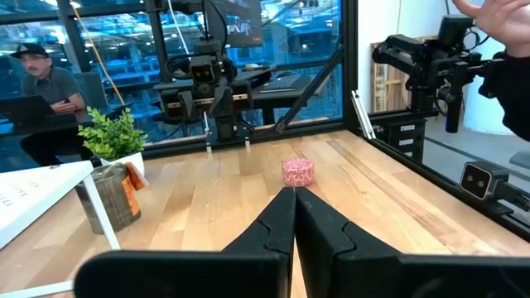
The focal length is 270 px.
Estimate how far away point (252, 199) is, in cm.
48.7
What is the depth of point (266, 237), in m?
0.065
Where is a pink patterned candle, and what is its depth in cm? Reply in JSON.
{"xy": [296, 168], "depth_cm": 49.5}
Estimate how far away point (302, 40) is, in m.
3.112
